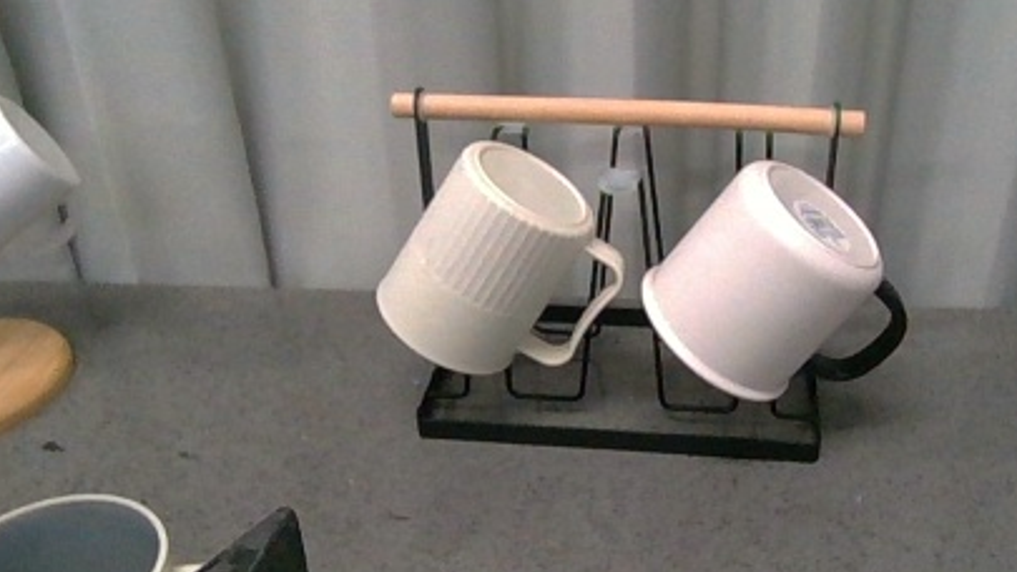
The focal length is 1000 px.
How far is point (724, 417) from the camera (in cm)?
57.9
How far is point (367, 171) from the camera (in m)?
0.672
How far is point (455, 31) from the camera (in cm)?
62.5
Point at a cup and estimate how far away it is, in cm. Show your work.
Location: (777, 262)
Edge pixels: (706, 379), (857, 218)
Size in pixels = sqrt((857 - 706)**2 + (379 - 218)**2) = 221 px
Physical size ~ 11.0 cm
Depth = focal length * physical size / size in pixels = 1000 * 11.0 / 221 = 49.8 cm
